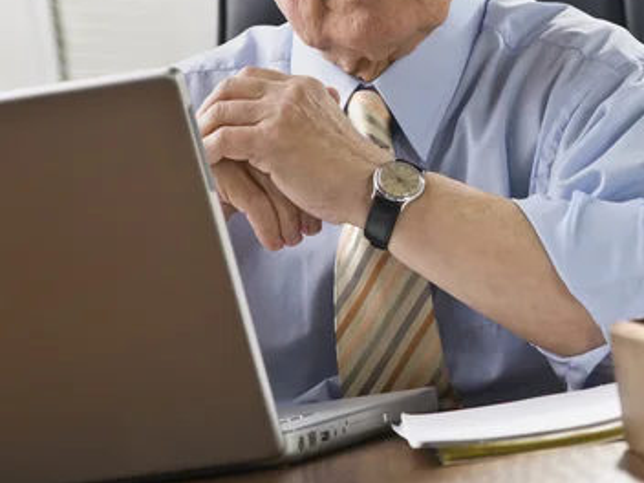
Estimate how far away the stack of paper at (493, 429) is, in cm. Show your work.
Endpoints: (405, 441), (621, 410)
Actual span ≈ 11.8 cm
Apparent span = √((621 - 405)² + (441 - 410)²) = 218 px
Focal length ≈ 2660 px
Distance = focal length · actual span / apparent span = 2660 · 11.8 / 218 = 144.0 cm
